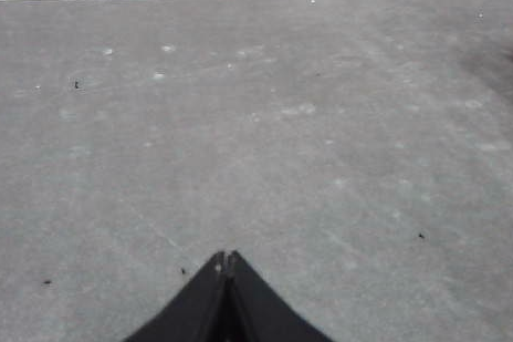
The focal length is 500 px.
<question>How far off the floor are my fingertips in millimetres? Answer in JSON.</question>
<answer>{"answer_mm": 109}</answer>
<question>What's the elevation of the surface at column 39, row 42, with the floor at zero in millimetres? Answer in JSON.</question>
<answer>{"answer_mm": 0}</answer>
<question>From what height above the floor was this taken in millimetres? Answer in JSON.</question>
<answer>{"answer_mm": 207}</answer>
